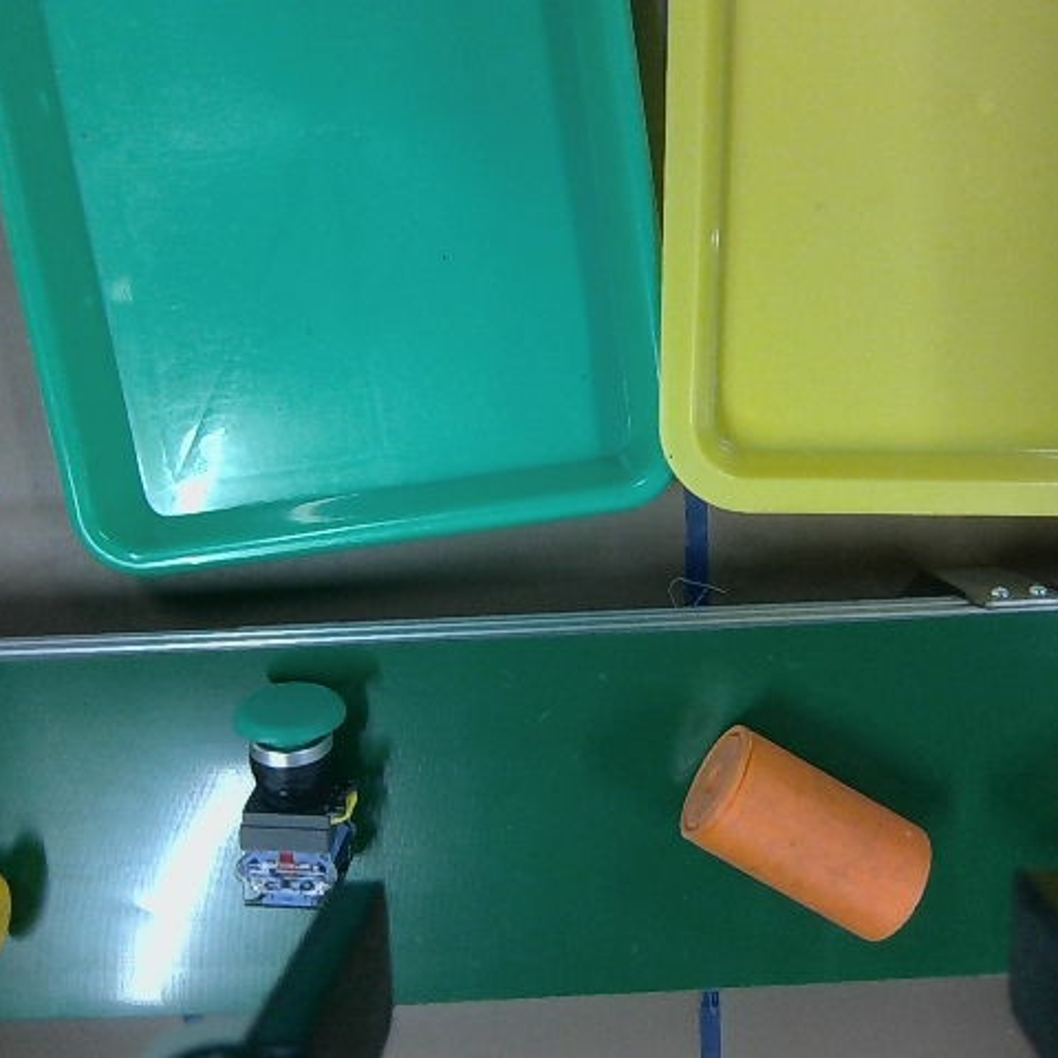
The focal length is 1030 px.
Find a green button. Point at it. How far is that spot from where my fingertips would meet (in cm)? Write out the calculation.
Where the fingertips would meet: at (692, 898), depth ≈ 16.0 cm
Green button: at (287, 715), depth ≈ 37.2 cm
Ahead = object depth - fingertip depth = 37.2 - 16.0 = 21.2 cm
Right of the fingertips ≈ -13.1 cm
Down from the fingertips ≈ 1.0 cm
Straight-line distance = √(ahead² + right² + down²) = √(21.2² + (-13.1)² + 1.0²) = 24.9 cm
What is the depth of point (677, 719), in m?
0.386
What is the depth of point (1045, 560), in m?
0.449
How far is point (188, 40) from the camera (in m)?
0.403
